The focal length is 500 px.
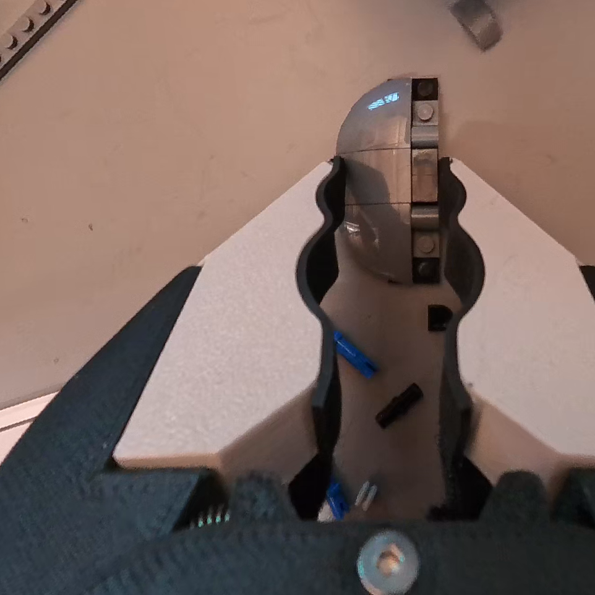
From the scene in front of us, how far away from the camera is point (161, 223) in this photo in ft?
0.574

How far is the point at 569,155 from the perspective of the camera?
137 millimetres

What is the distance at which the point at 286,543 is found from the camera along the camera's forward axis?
0.186 feet

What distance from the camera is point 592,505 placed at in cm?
5.7

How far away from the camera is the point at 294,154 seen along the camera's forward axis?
16.0cm

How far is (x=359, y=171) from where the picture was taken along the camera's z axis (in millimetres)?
148

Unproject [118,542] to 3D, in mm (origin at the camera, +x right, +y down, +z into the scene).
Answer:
(-18, 25, 64)

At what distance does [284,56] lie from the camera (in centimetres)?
15.7

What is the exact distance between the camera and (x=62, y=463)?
7.3 cm

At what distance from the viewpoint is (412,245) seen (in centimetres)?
14.7
